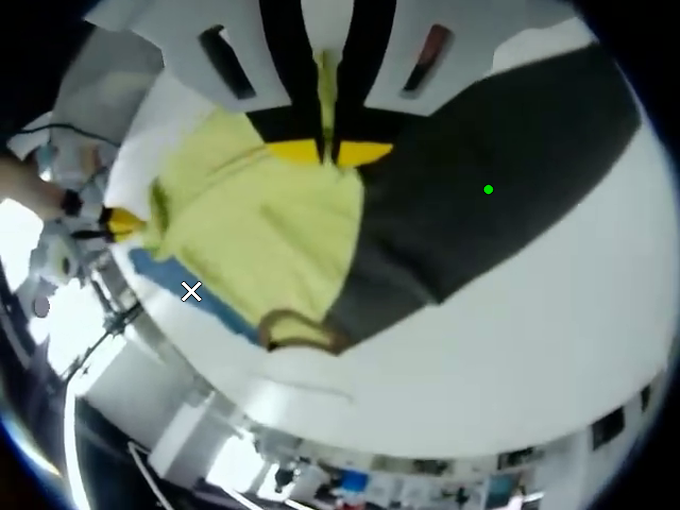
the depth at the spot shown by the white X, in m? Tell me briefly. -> Depth: 0.345 m.
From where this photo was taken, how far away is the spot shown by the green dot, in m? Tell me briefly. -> 0.124 m from the camera.
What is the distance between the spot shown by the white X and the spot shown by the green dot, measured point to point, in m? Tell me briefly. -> roughly 0.433 m
